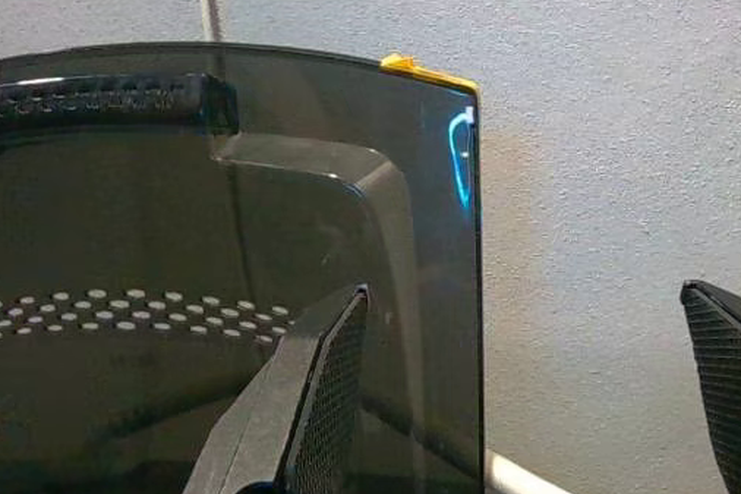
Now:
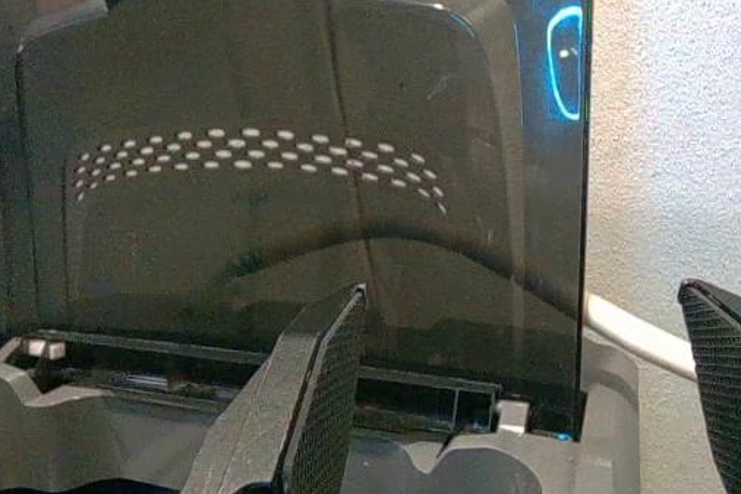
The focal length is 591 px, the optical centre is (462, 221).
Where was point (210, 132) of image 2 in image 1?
[89, 293]
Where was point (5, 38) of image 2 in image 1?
out of view
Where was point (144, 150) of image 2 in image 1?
[12, 311]
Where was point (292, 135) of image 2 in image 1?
[180, 297]
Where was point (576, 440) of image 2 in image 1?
out of view
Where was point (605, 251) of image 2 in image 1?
[512, 388]
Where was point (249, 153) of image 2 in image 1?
[133, 314]
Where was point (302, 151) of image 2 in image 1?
[191, 313]
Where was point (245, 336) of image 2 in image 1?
out of view
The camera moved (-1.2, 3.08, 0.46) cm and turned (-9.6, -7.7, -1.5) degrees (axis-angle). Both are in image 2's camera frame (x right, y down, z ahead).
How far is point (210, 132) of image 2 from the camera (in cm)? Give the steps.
In image 1: (89, 293)
Lens distortion: small
Corrected for the turn = (89, 293) rotated by (9.6, 7.7, 1.5) degrees = (193, 184)
Shift in y = 184 − 132 = 52 px
Pixels from centre = 184 − 221 = -37 px
Depth = (focal length × move down − pixels from centre × move ahead) ÷ shift = (591 × 3.08 − (-37) × 0.46) ÷ 52 = (1820.28 − (-17.02)) ÷ 52 = 1837.3 ÷ 52 = 35.3 cm
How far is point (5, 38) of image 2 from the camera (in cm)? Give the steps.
In image 1: out of view, so can't triangulate
Depth ≈ 36.9 cm
